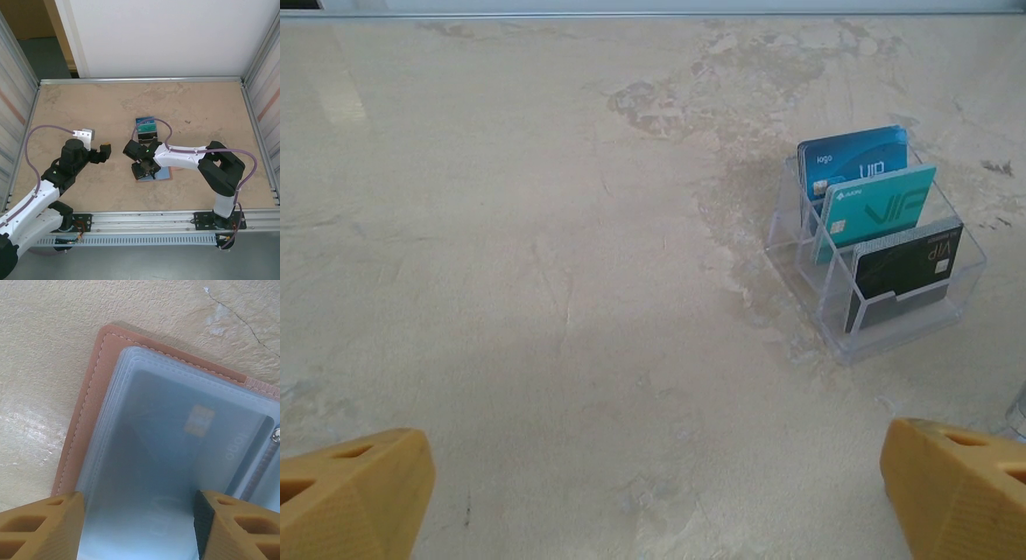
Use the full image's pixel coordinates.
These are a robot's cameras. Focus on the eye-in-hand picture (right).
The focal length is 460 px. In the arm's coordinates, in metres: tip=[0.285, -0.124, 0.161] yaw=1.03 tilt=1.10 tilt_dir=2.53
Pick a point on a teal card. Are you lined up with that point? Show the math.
Teal card: at (879, 203)
Spot straight below the gripper: (607, 537)
Offset right in the picture ≈ 0.157 m
Offset up in the picture ≈ 0.183 m
Picture right, in the arm's axes = (cos(yaw), sin(yaw)) = (cos(1.03), sin(1.03)) = (0.515, 0.857)
Picture up, in the arm's axes = (-sin(yaw), cos(yaw)) = (-0.857, 0.515)
Move = offset right · picture right + offset up · picture up = 0.157 · (0.515, 0.857) + 0.183 · (-0.857, 0.515) = (-0.076, 0.229) m
Target = tip + move = (0.285, -0.124) + (-0.076, 0.229) = (0.209, 0.105) m
Distance to move = √((-0.076)² + 0.229²) = 0.241 m
Lined up (within 0.02 m)? 0.241 ≥ 0.02, so no
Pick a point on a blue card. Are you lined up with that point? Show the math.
Blue card: at (856, 163)
Spot straight below the gripper: (607, 537)
Offset right in the picture ≈ 0.143 m
Offset up in the picture ≈ 0.207 m
Picture right, in the arm's axes = (cos(yaw), sin(yaw)) = (cos(1.03), sin(1.03)) = (0.515, 0.857)
Picture up, in the arm's axes = (-sin(yaw), cos(yaw)) = (-0.857, 0.515)
Move = offset right · picture right + offset up · picture up = 0.143 · (0.515, 0.857) + 0.207 · (-0.857, 0.515) = (-0.104, 0.229) m
Target = tip + move = (0.285, -0.124) + (-0.104, 0.229) = (0.181, 0.105) m
Distance to move = √((-0.104)² + 0.229²) = 0.252 m
Lined up (within 0.02 m)? 0.252 ≥ 0.02, so no
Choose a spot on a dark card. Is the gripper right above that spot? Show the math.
Dark card: at (904, 274)
Spot straight below the gripper: (607, 537)
Offset right in the picture ≈ 0.171 m
Offset up in the picture ≈ 0.141 m
Picture right, in the arm's axes = (cos(yaw), sin(yaw)) = (cos(1.03), sin(1.03)) = (0.515, 0.857)
Picture up, in the arm's axes = (-sin(yaw), cos(yaw)) = (-0.857, 0.515)
Move = offset right · picture right + offset up · picture up = 0.171 · (0.515, 0.857) + 0.141 · (-0.857, 0.515) = (-0.033, 0.219) m
Target = tip + move = (0.285, -0.124) + (-0.033, 0.219) = (0.252, 0.095) m
Distance to move = √((-0.033)² + 0.219²) = 0.221 m
Lined up (within 0.02 m)? 0.221 ≥ 0.02, so no
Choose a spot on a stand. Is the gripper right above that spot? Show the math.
Stand: at (902, 309)
Spot straight below the gripper: (607, 537)
Offset right in the picture ≈ 0.179 m
Offset up in the picture ≈ 0.130 m
Picture right, in the arm's axes = (cos(yaw), sin(yaw)) = (cos(1.03), sin(1.03)) = (0.515, 0.857)
Picture up, in the arm's axes = (-sin(yaw), cos(yaw)) = (-0.857, 0.515)
Move = offset right · picture right + offset up · picture up = 0.179 · (0.515, 0.857) + 0.130 · (-0.857, 0.515) = (-0.019, 0.220) m
Target = tip + move = (0.285, -0.124) + (-0.019, 0.220) = (0.266, 0.096) m
Distance to move = √((-0.019)² + 0.220²) = 0.221 m
Lined up (within 0.02 m)? 0.221 ≥ 0.02, so no
